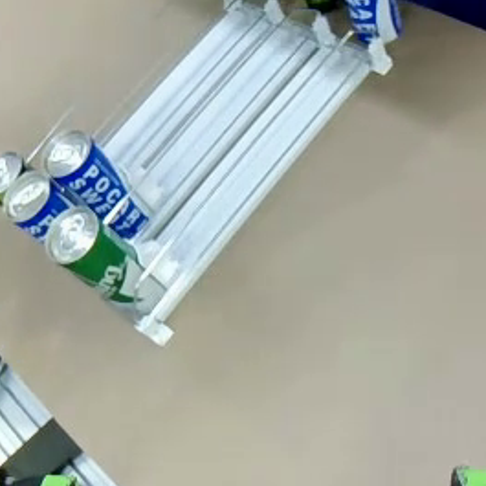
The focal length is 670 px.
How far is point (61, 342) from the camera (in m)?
0.669
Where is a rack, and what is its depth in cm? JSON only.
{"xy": [204, 142], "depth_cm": 70.7}
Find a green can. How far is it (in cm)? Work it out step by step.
Location: (79, 241)
Edge pixels: (82, 278), (114, 233)
Apparent span = sqrt((114 - 82)^2 + (278 - 233)^2) = 55 px
True span: about 4.6 cm
Depth = focal length * true span / apparent span = 670 * 4.6 / 55 = 56.0 cm
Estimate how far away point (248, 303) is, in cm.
62.2
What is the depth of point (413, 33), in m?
0.690
